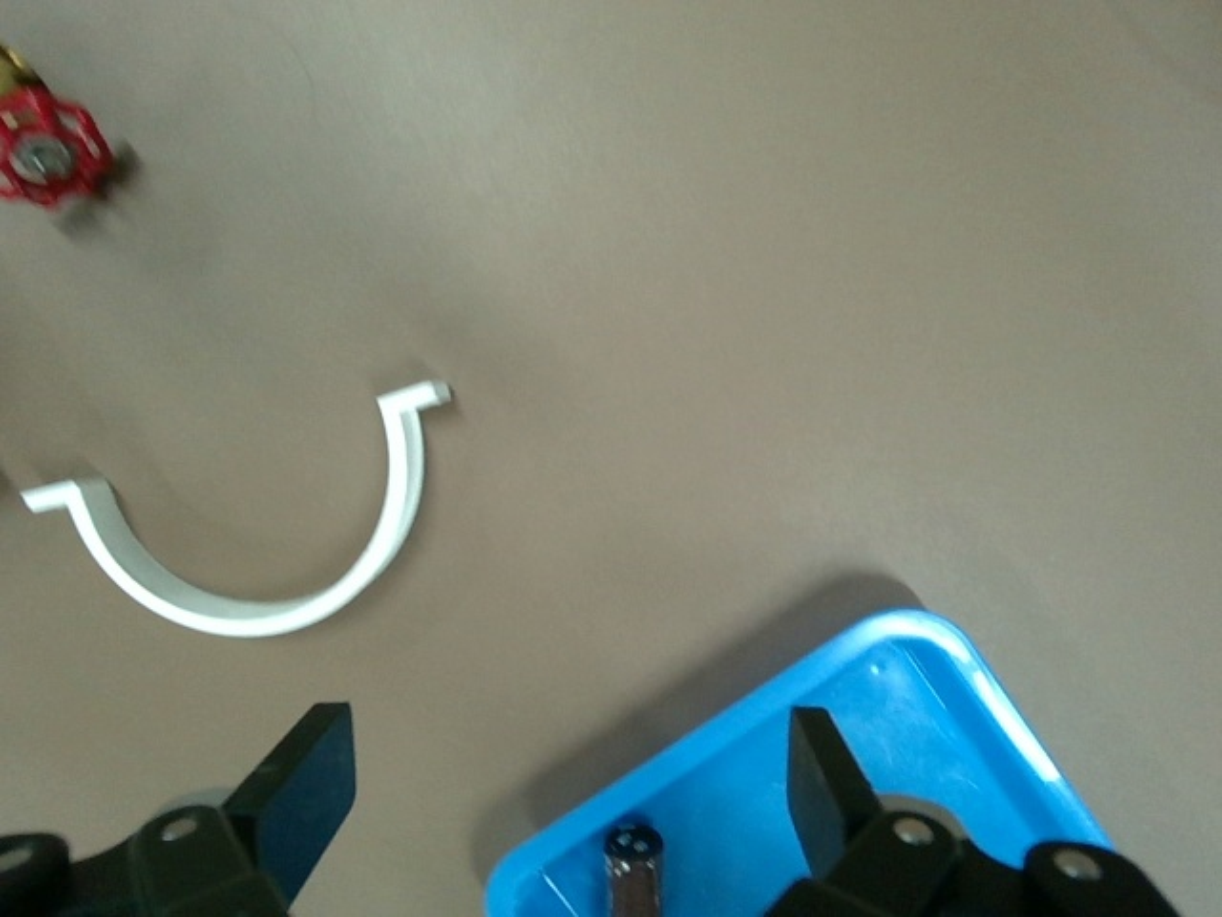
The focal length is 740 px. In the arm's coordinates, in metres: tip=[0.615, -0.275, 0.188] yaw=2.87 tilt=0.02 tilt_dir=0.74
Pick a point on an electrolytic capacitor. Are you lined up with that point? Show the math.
Electrolytic capacitor: pixel (634, 849)
Going straight down, the gripper lands at: (600, 554)
Offset right in the image ≈ 0.014 m
Offset up in the image ≈ -0.138 m
Image right, in the arm's axes = (cos(yaw), sin(yaw)) = (cos(2.87), sin(2.87)) = (-0.963, 0.268)
Image up, in the arm's axes = (-sin(yaw), cos(yaw)) = (-0.268, -0.963)
Move = offset right × image right + offset up × image up = 0.014 × (-0.963, 0.268) + (-0.138) × (-0.268, -0.963) = (0.024, 0.137) m
New position = tip + move = (0.615, -0.275) + (0.024, 0.137) = (0.639, -0.138) m
Length of the move = √(0.024² + 0.137²) = 0.139 m
Lined up (within 0.02 m)? 0.139 ≥ 0.02, so no
